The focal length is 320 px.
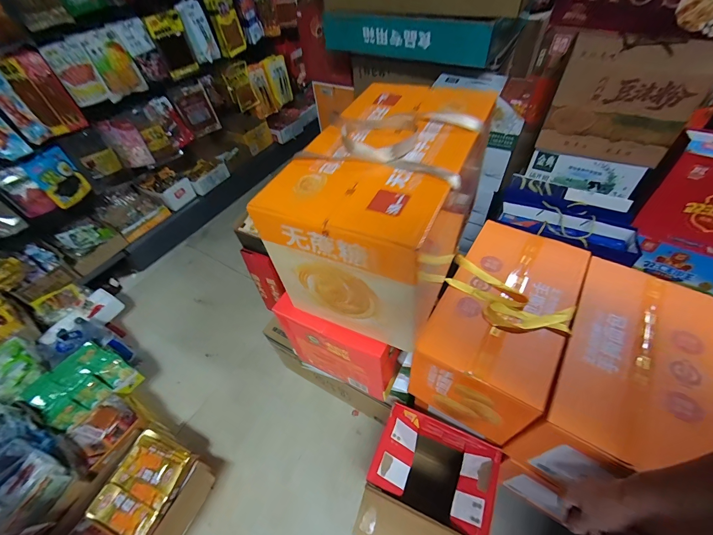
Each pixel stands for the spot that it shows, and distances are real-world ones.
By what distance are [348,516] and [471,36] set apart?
4.938ft

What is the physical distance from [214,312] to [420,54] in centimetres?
145.9

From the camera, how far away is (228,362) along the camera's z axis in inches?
56.17

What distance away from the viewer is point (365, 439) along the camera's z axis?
1140mm

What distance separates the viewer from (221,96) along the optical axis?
211.7 cm

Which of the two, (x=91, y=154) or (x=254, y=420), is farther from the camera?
(x=91, y=154)

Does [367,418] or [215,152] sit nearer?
[367,418]

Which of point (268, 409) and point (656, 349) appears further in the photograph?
point (268, 409)

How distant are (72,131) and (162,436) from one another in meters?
1.409

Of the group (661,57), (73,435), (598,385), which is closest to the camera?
(598,385)

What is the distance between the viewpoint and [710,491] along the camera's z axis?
356 millimetres

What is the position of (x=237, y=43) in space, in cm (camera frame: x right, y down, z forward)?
(-74.6, -140.1, 202.3)

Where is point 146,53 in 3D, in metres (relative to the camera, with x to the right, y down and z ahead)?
(-1.041, -1.059, 1.600)

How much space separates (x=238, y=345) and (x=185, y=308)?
43.4cm

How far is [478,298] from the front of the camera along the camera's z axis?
66.7 centimetres

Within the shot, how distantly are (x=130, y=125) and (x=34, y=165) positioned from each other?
1.476ft

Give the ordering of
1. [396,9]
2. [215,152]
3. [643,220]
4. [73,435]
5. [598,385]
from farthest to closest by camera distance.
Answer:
[215,152]
[396,9]
[73,435]
[643,220]
[598,385]

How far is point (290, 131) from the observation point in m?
2.402

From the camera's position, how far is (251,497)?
1.106 metres

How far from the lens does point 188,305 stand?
1.706 m

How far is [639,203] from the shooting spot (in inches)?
37.22

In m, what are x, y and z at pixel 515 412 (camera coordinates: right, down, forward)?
(0.285, 0.260, 0.579)

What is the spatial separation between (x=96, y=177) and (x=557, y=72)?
2.028m
